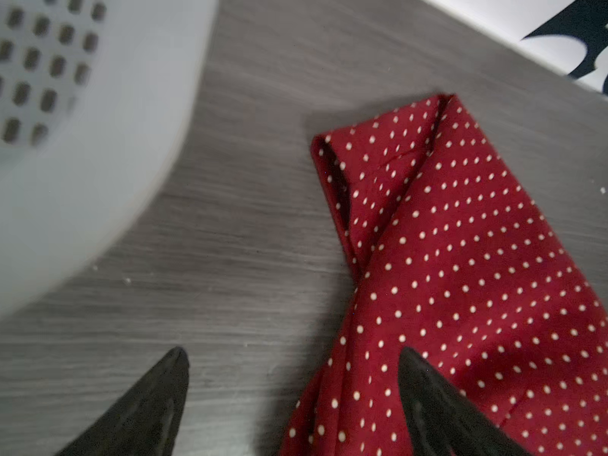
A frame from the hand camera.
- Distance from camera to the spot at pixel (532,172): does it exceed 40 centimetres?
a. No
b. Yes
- a
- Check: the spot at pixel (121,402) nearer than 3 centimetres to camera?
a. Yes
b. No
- b
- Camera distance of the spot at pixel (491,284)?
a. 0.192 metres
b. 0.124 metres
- a
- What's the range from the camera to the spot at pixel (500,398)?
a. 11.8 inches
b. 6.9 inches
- b
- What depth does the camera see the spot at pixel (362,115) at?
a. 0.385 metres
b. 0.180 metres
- b
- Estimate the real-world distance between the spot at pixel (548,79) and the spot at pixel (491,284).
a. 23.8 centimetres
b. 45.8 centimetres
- a
